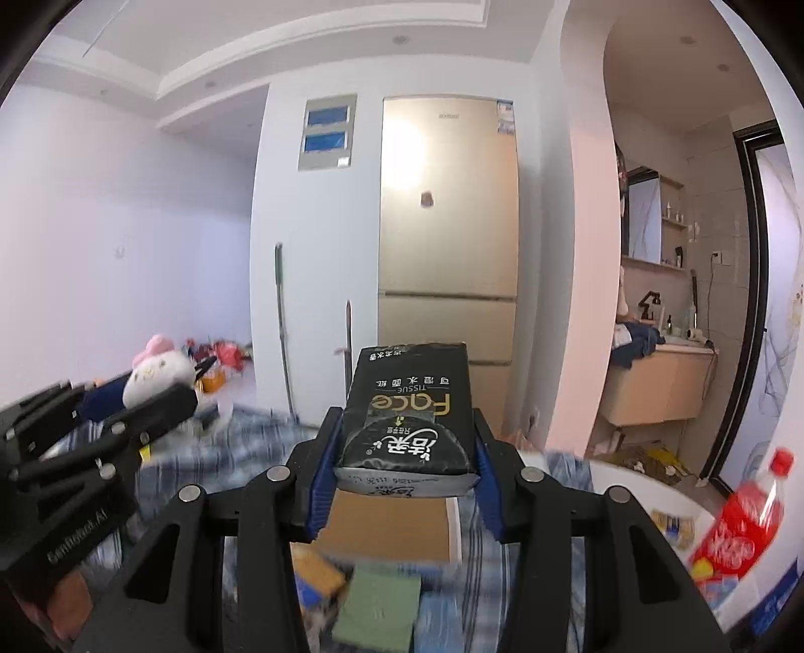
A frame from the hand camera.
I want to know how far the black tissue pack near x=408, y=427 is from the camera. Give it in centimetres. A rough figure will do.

The depth is 10 cm.

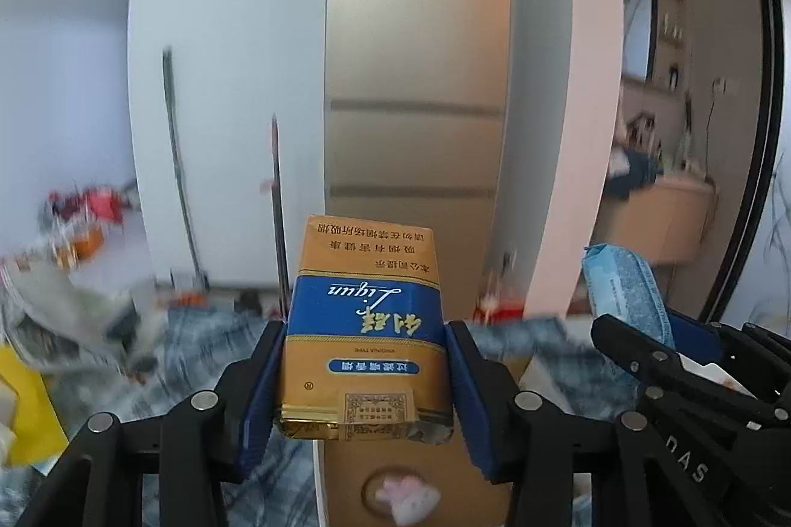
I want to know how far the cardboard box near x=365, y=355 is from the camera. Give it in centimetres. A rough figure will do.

The depth is 10 cm.

